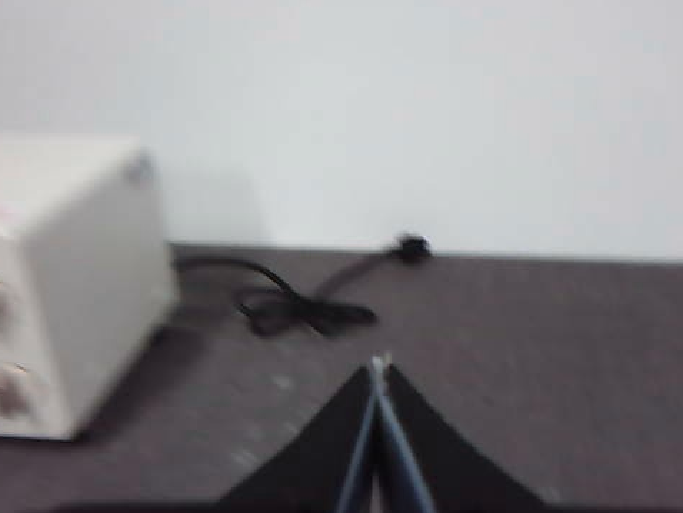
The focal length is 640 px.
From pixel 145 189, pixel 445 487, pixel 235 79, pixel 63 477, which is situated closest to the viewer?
pixel 445 487

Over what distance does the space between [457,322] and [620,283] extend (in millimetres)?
208

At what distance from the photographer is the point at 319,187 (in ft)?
2.580

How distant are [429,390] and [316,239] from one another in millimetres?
308

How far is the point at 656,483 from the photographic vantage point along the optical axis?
0.466 meters

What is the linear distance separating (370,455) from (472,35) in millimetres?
642

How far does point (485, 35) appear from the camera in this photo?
675 mm

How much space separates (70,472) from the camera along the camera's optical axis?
50.4cm

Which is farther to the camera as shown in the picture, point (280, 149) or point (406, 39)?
point (280, 149)

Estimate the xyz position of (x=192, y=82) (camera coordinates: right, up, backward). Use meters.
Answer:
(-0.168, 0.198, -0.743)

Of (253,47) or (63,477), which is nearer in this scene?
(63,477)

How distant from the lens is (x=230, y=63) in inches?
28.60

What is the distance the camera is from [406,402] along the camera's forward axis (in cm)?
10.8

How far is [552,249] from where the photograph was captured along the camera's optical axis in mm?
783

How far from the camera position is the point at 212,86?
0.741 meters

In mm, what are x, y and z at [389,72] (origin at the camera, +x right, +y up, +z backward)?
(53, 203, -707)

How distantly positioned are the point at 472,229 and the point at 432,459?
71.5cm
